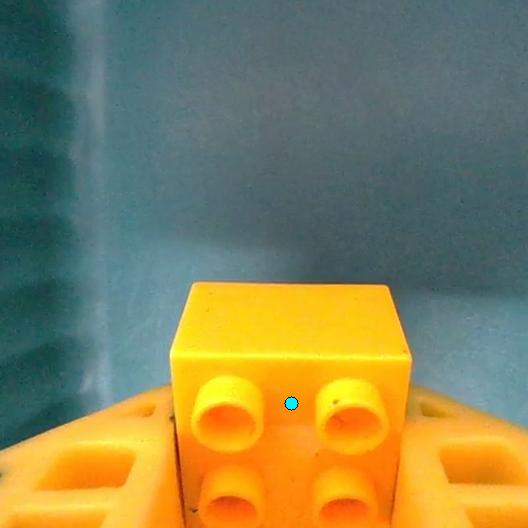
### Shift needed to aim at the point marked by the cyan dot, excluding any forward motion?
Right: 0.0 inches; up: 0.8 inches

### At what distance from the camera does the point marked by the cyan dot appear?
2.7 inches

